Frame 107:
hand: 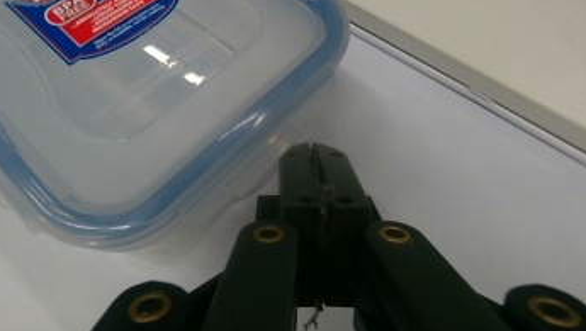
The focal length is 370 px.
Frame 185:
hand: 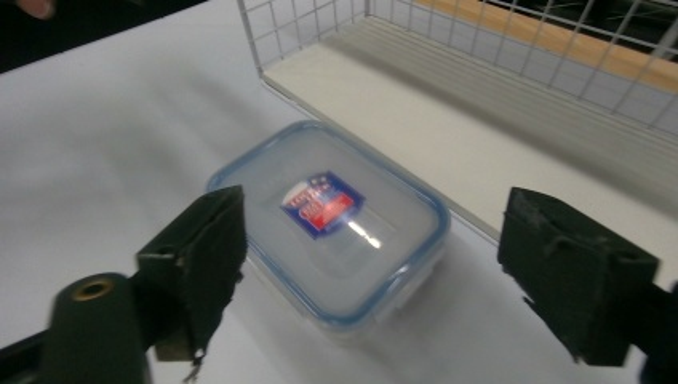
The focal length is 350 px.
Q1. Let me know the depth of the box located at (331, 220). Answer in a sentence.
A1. The camera is 17.9 centimetres from the box located at (331, 220).

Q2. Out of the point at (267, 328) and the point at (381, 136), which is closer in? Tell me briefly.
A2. The point at (267, 328).

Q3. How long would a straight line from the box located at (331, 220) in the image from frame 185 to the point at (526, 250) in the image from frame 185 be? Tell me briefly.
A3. ~10.8 centimetres

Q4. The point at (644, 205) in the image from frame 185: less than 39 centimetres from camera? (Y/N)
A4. Y

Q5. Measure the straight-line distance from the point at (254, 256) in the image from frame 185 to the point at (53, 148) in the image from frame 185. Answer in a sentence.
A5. I get 26.2 centimetres.

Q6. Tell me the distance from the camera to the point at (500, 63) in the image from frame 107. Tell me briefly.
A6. Close to 14.5 centimetres.

